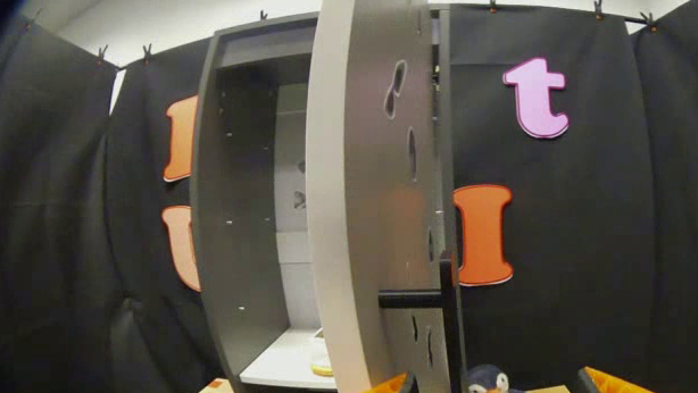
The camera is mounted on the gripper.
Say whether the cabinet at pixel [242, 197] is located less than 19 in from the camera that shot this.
nope
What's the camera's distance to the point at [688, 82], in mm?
~694 mm
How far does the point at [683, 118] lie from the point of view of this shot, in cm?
~73.1 cm
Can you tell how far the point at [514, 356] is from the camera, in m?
~0.943 m
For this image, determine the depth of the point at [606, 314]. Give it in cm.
~86.9 cm
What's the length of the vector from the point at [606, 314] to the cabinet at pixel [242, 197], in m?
~1.054 m
